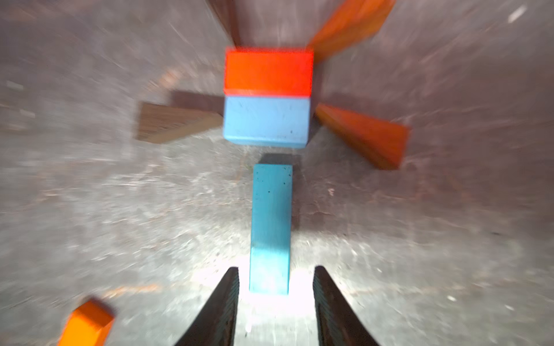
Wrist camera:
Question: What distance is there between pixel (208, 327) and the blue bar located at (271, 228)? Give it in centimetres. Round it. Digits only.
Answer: 9

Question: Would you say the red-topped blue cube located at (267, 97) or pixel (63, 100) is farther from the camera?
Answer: pixel (63, 100)

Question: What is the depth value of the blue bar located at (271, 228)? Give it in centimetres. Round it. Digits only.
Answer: 14

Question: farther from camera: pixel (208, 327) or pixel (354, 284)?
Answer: pixel (354, 284)

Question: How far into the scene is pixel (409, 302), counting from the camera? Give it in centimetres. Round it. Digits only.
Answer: 15

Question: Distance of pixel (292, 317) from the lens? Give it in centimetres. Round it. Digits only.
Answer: 15

